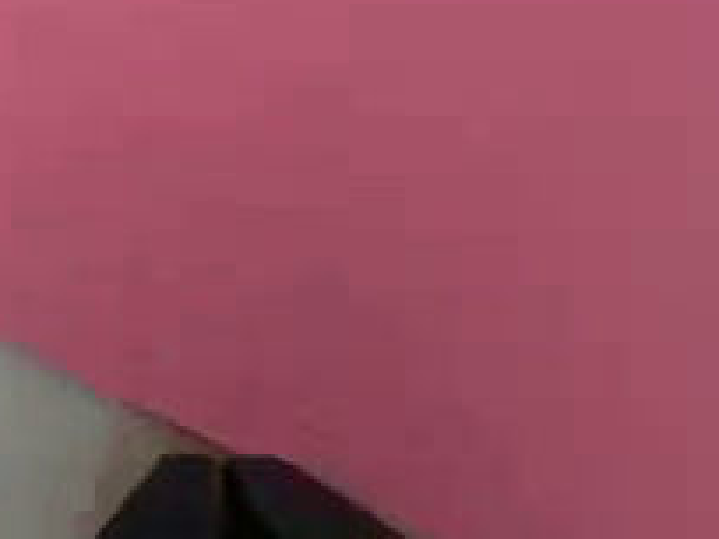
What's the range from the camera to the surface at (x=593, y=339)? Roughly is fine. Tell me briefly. Looking through the camera, the surface at (x=593, y=339) is about 109 mm away.
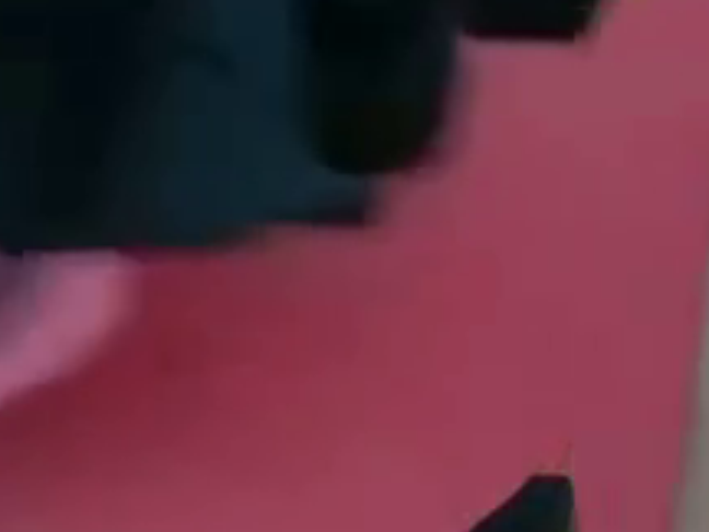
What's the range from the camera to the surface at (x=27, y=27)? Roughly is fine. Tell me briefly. Looking through the camera, the surface at (x=27, y=27) is about 149 mm away.
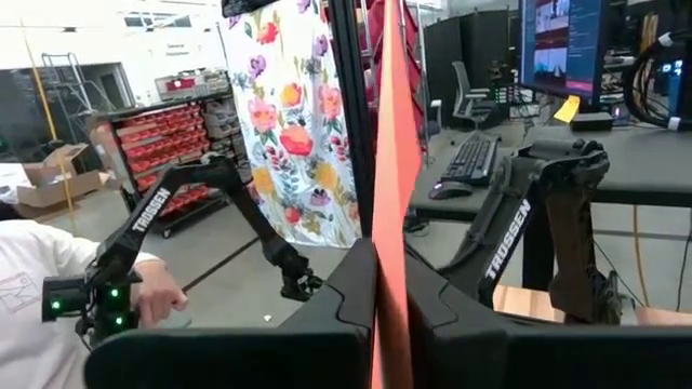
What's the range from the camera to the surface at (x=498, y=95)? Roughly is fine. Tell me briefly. Looking through the camera, the surface at (x=498, y=95) is about 3548 mm away.
